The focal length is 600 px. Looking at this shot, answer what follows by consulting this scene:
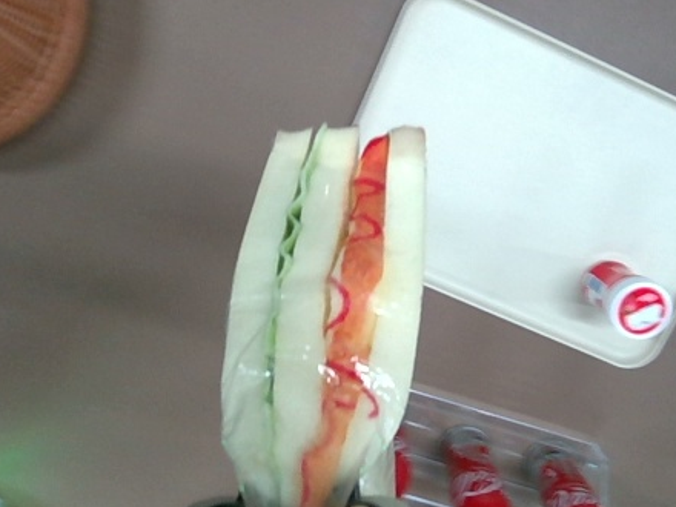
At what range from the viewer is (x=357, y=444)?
0.438 feet

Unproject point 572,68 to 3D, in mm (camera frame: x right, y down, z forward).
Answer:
(221, -174, 538)

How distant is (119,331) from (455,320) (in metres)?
0.35

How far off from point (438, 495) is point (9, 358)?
1.562 ft

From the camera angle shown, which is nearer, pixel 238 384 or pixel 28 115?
pixel 238 384

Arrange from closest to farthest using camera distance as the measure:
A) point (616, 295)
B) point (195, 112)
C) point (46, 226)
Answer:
point (616, 295)
point (195, 112)
point (46, 226)

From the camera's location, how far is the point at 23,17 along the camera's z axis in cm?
54.5

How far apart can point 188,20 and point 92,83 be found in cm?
10.9

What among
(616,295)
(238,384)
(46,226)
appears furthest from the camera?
(46,226)

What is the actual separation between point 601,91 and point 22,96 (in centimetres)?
52.3

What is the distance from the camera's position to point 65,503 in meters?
0.69

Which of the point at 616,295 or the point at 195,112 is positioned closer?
the point at 616,295

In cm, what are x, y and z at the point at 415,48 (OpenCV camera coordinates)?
(7.2, -19.1, 54.3)

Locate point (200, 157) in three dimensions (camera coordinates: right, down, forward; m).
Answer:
(-0.132, -0.093, 0.585)

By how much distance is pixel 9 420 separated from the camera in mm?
669

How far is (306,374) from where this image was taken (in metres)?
0.14

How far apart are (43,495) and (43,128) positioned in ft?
1.31

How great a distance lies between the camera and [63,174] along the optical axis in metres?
0.60

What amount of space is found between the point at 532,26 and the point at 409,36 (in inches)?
4.52

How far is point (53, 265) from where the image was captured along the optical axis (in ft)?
2.04

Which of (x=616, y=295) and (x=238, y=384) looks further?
(x=616, y=295)

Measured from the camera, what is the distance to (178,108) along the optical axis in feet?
1.88

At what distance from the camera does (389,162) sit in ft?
0.56
